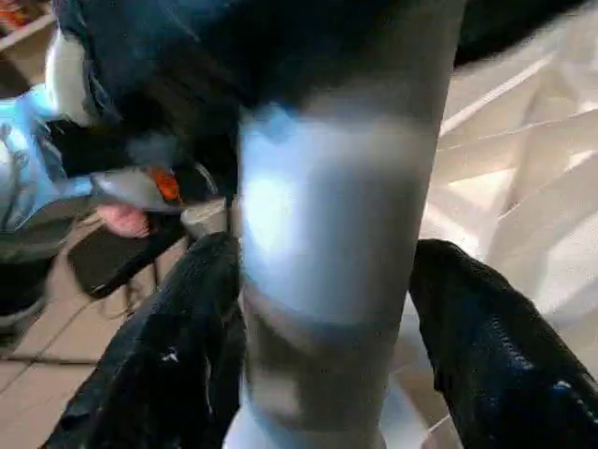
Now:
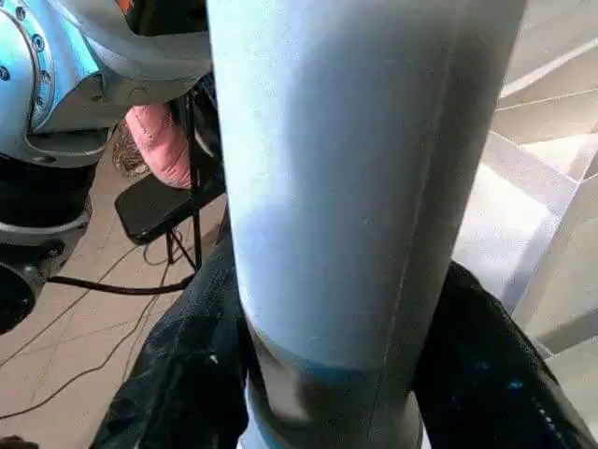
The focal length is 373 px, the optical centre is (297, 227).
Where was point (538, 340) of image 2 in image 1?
hidden
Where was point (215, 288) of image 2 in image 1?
on the gripper
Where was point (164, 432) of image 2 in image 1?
on the gripper
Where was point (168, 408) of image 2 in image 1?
on the gripper
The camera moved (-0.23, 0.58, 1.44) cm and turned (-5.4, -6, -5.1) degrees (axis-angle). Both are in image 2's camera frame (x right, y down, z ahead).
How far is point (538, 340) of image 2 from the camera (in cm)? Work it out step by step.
Same point in image 1: hidden, so can't triangulate
Depth ≈ 19.3 cm
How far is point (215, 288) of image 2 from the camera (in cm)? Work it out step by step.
Same point in image 1: it moves with the camera, so can't triangulate
Depth ≈ 7.5 cm
